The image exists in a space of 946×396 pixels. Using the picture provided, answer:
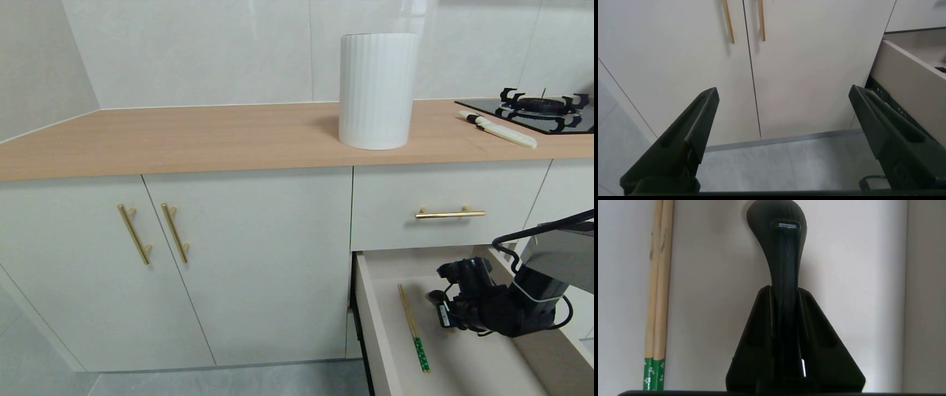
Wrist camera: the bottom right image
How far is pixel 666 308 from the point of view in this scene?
14.0 cm

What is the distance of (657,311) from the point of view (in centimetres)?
13.6

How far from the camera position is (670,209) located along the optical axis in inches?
5.14

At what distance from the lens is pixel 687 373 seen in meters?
0.15
